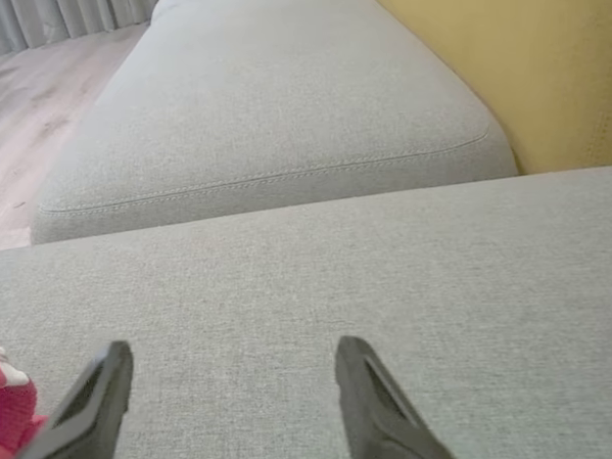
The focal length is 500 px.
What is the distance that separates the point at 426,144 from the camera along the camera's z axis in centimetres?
56.5

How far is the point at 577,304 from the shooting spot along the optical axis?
0.274 metres

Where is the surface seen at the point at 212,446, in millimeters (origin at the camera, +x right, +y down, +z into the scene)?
(-40, 95, 207)

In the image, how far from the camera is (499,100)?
0.657 m

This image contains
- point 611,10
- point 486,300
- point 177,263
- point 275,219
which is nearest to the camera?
point 486,300

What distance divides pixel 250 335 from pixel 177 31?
0.997 meters

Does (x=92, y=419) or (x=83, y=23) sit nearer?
(x=92, y=419)

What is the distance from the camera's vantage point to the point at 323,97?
0.638m

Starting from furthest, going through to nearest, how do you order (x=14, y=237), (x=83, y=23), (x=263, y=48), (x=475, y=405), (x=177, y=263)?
(x=83, y=23), (x=14, y=237), (x=263, y=48), (x=177, y=263), (x=475, y=405)

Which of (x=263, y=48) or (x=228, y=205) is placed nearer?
(x=228, y=205)

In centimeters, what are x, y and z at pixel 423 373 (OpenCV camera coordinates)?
(5.4, 6.7, 23.7)

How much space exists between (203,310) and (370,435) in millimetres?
222

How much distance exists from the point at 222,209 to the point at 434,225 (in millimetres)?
262

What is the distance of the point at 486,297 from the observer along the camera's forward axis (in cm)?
28.2

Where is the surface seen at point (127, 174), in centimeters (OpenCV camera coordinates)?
(-20.2, -6.3, 56.5)

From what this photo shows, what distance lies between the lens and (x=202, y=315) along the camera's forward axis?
0.284 meters

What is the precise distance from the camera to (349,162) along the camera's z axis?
554 millimetres

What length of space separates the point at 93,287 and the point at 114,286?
0.052ft

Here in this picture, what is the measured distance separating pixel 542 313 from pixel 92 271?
0.934 feet

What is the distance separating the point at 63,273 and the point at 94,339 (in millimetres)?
104

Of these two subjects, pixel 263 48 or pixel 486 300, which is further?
pixel 263 48

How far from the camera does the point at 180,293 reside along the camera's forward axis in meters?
0.306

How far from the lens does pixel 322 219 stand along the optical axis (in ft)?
1.260
